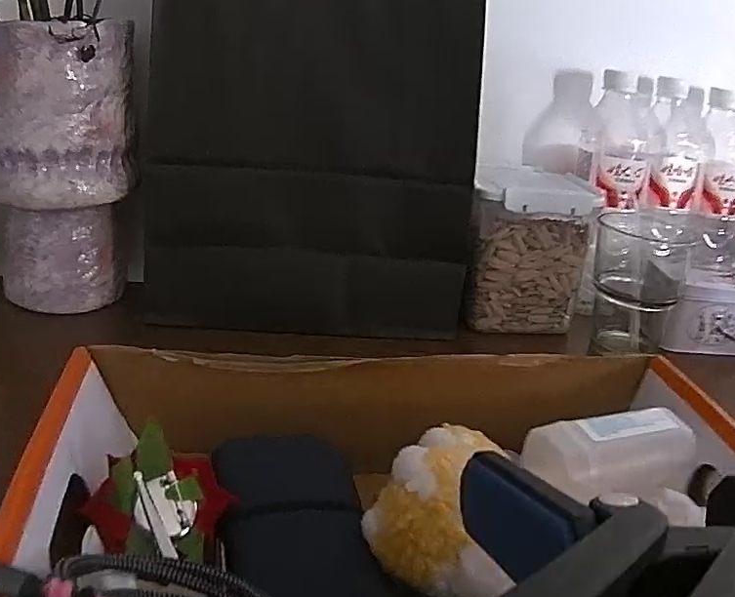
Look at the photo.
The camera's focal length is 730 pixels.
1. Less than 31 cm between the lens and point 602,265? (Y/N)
N
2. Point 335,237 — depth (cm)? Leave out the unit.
57
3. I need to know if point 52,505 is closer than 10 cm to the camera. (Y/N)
N
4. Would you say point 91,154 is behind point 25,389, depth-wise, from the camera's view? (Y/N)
Y
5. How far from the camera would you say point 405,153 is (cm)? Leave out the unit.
55
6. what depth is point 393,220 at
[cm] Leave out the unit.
57
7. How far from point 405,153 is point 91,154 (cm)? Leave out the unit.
24
